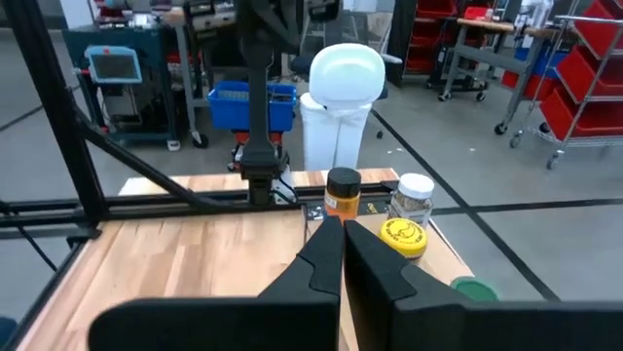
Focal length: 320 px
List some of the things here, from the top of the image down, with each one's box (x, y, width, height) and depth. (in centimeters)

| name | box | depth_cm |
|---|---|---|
| dark tool cart | [387, 0, 107, 89] | 445.9 |
| red plastic bin | [411, 21, 42, 26] | 445.2 |
| dark tool cart | [63, 23, 123, 128] | 221.8 |
| white trash bin | [300, 43, 85, 128] | 174.8 |
| red plastic bin | [557, 45, 66, 56] | 254.4 |
| teal monitor device | [85, 46, 57, 38] | 218.5 |
| blue plastic bin | [515, 47, 53, 32] | 303.0 |
| red plastic bin | [406, 48, 30, 25] | 461.4 |
| red plastic bin | [501, 71, 59, 30] | 350.3 |
| red plastic bin | [540, 87, 83, 52] | 271.6 |
| orange bottle black cap | [326, 168, 35, 30] | 40.9 |
| clear jar white lid | [398, 174, 36, 26] | 40.9 |
| wooden workbench | [18, 175, 454, 176] | 63.8 |
| yellow lid jar | [379, 217, 48, 44] | 32.0 |

